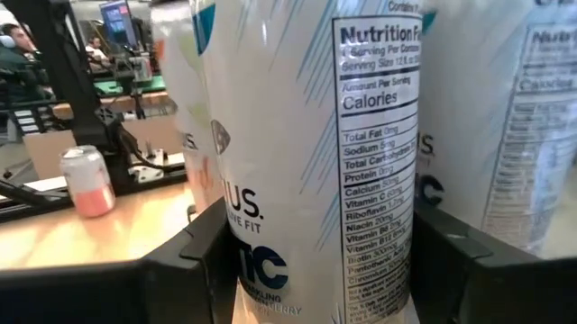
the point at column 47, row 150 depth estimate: 66.0 inches.
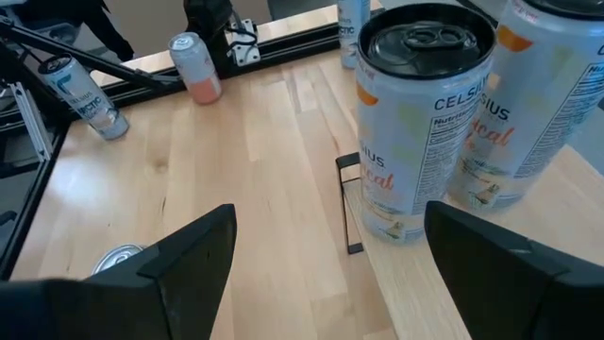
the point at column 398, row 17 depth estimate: 5.6 inches.
